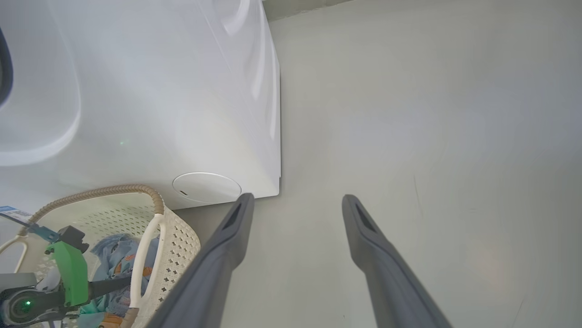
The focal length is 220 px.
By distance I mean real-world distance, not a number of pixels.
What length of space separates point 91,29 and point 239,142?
161 mm

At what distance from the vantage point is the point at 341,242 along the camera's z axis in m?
0.34

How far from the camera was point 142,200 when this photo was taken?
1.110ft

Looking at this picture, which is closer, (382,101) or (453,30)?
(382,101)

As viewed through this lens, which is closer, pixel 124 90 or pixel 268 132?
pixel 124 90

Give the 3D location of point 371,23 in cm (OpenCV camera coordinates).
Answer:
(23.4, -40.4, 63.5)

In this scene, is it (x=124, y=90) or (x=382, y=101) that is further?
(x=382, y=101)

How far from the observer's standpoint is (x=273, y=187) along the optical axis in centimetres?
37.0

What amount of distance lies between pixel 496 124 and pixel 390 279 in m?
0.47

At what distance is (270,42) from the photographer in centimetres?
52.2

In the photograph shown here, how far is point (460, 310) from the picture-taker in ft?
0.85

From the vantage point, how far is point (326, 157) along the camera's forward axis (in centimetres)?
42.5

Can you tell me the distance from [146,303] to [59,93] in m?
0.24

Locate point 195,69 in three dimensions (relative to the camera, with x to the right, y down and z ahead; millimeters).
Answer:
(-83, -80, 189)

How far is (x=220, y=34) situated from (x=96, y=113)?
0.15m

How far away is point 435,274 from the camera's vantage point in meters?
0.28

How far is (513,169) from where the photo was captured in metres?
0.33

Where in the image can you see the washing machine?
(159,91)
